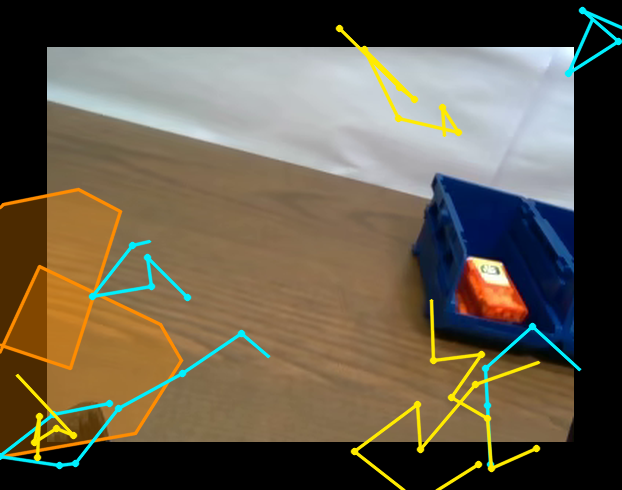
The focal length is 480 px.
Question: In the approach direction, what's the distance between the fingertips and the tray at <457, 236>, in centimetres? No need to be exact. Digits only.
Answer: 28

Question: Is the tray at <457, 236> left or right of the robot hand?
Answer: right

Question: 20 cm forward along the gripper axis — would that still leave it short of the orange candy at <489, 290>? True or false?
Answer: True.

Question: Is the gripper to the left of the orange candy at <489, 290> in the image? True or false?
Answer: True.

